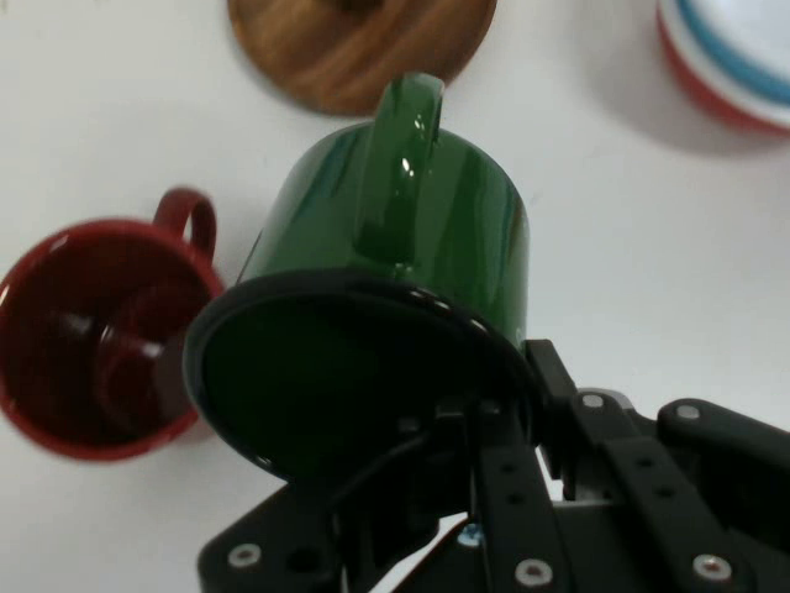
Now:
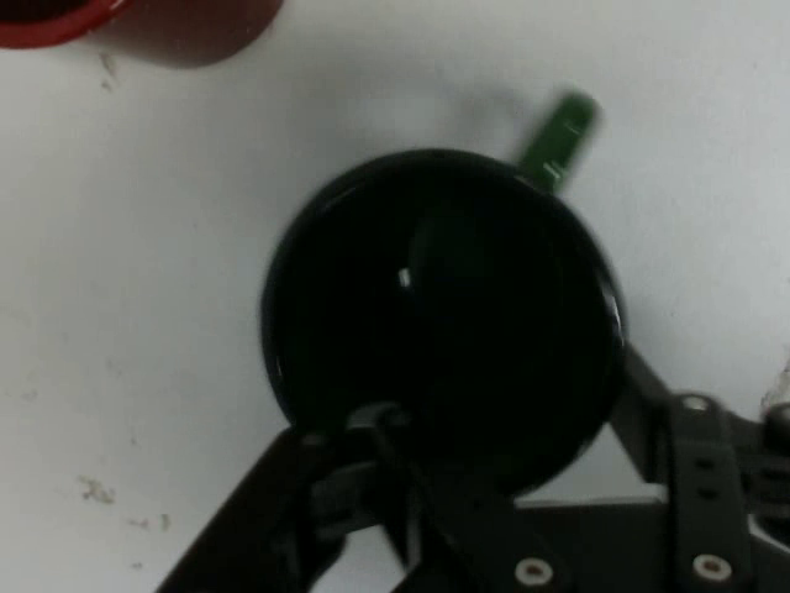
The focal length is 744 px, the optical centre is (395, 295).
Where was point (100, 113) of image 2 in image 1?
[87, 474]
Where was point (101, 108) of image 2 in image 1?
[89, 470]
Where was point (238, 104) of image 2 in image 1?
[196, 477]
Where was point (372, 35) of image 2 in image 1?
hidden
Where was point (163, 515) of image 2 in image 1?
out of view
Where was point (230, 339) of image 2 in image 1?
out of view
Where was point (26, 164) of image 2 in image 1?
[17, 507]
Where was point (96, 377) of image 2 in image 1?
out of view
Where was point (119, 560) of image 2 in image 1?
out of view
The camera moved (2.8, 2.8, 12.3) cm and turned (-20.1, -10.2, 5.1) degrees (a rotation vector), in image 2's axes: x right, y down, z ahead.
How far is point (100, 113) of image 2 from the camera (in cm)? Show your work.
Same point in image 1: (87, 474)
Lens distortion: small
With the camera's turn undone = (87, 474) rotated by (20.1, 10.2, -5.1) degrees = (244, 226)
Disparity in x = 244 - 100 = 144 px
Pixels from centre = 244 - 395 = -151 px
Depth = (focal length · move right - pixels from centre · move ahead) / disparity = (744 · 2.8 - (-151) · 12.3) / 144 = (2083.2 - (-1857.3)) / 144 = 3940.5 / 144 = 27.4 cm
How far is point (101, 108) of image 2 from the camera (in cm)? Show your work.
Same point in image 1: (89, 470)
Lens distortion: small
With the camera's turn undone = (89, 470) rotated by (20.1, 10.2, -5.1) degrees = (245, 222)
Disparity in x = 245 - 101 = 144 px
Pixels from centre = 245 - 395 = -150 px
Depth = (focal length · move right - pixels from centre · move ahead) / disparity = (744 · 2.8 - (-150) · 12.3) / 144 = (2083.2 - (-1845)) / 144 = 3928.2 / 144 = 27.3 cm
